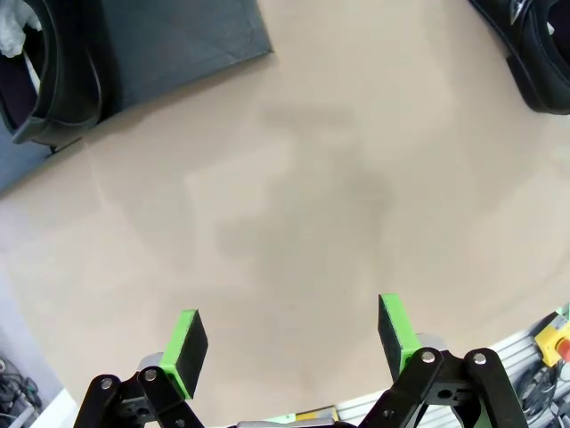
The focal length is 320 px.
As far as I can tell, the spot at pixel 76,249 is thirty-three centimetres from the camera.
The spot at pixel 132,292 sits thirty-four centimetres from the camera.
Straight-line distance, the spot at pixel 60,123 to the spot at pixel 132,292: twenty-two centimetres.
distance from the spot at pixel 360,203 to the spot at pixel 76,249 is roughly thirty-three centimetres
